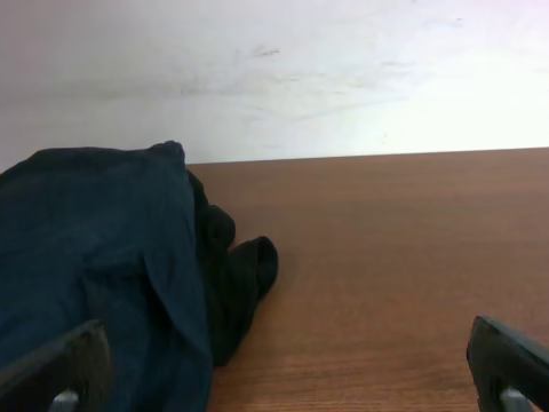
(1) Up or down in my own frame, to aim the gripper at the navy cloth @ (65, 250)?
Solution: Move the gripper down.
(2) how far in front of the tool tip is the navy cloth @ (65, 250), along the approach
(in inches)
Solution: The navy cloth @ (65, 250): 7.4in.
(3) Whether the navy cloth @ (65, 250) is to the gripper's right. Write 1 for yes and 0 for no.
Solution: 0
